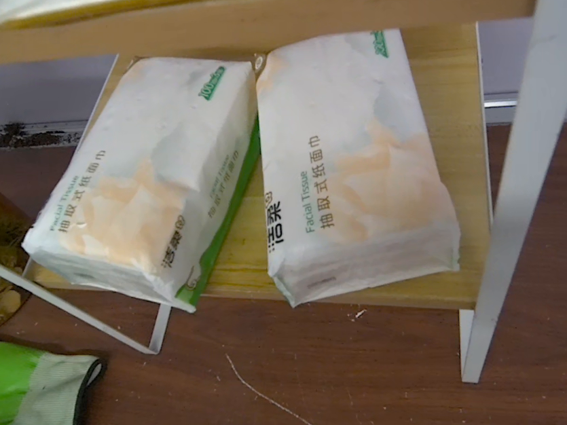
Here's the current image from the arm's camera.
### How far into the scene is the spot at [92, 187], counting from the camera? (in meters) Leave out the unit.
0.224

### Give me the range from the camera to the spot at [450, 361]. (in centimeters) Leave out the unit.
37.5

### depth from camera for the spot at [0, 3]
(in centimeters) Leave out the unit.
10.2

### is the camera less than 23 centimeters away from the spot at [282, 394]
no

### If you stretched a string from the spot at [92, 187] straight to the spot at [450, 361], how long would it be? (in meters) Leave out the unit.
0.303

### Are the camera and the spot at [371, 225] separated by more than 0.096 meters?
yes

